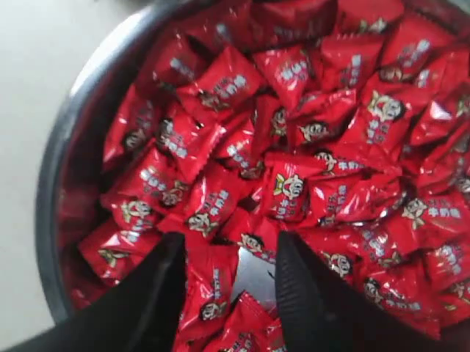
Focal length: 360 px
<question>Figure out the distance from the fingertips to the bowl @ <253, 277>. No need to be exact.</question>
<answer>approx. 8 centimeters</answer>
